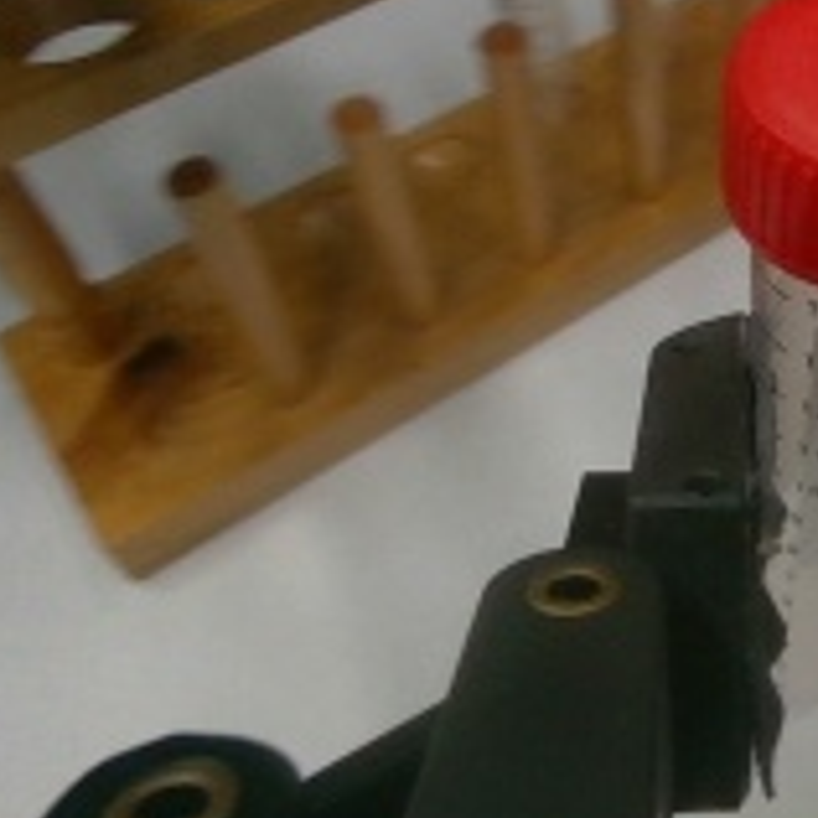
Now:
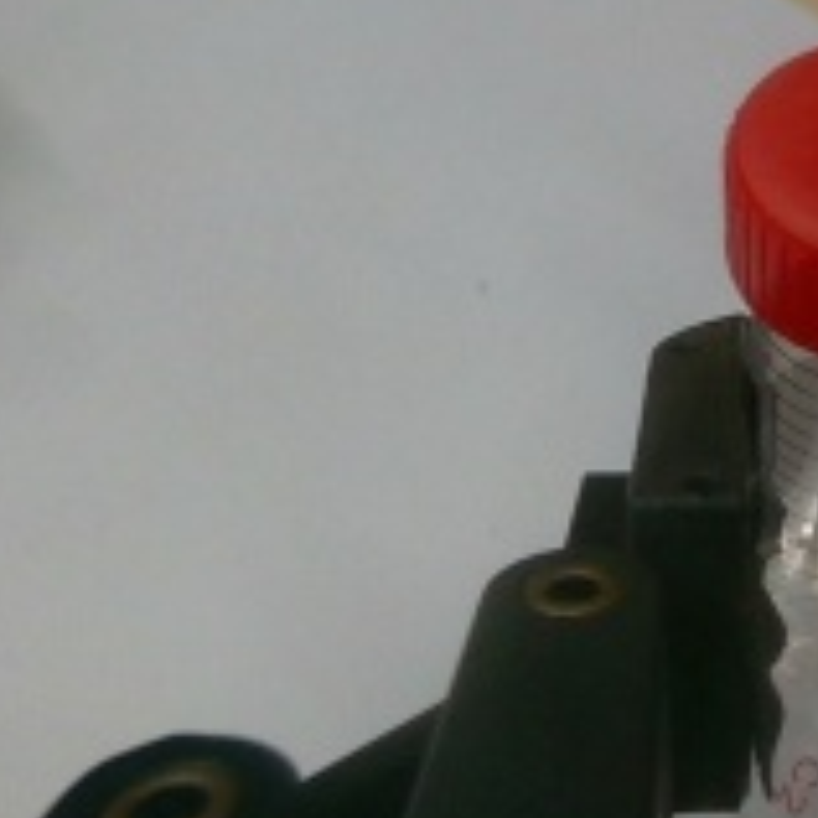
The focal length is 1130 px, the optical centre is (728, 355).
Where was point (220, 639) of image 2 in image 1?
out of view
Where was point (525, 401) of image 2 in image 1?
out of view
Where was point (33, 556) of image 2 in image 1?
out of view
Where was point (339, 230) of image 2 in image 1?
out of view
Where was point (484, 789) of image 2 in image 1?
on the gripper
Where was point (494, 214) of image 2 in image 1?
out of view
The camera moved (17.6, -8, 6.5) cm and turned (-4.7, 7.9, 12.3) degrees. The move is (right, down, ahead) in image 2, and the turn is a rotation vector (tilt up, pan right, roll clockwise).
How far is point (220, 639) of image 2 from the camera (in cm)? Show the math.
Match in image 1: out of view, so can't triangulate
Estimated depth ≈ 19.4 cm
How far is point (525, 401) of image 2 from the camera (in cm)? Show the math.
Match in image 1: out of view, so can't triangulate
Estimated depth ≈ 21.9 cm
